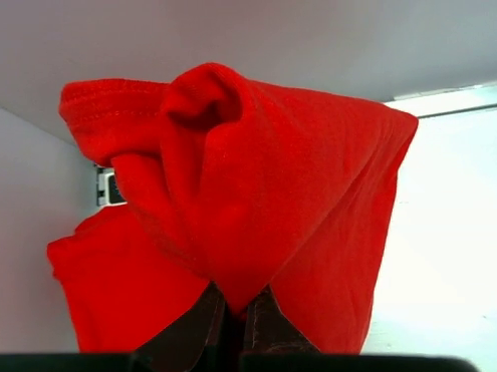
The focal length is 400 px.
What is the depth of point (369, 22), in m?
0.30
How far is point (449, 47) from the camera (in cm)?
34.0
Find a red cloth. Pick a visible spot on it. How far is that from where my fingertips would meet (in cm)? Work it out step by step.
Where the fingertips would meet: at (242, 288), depth ≈ 14.9 cm
Red cloth: at (256, 184), depth ≈ 12.1 cm
Ahead = object depth - fingertip depth = 12.1 - 14.9 = -2.8 cm
Right of the fingertips ≈ 0.5 cm
Down from the fingertips ≈ -3.5 cm
Distance = √(ahead² + right² + down²) = √((-2.8)² + 0.5² + (-3.5)²) = 4.5 cm
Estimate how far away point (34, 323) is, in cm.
37.5
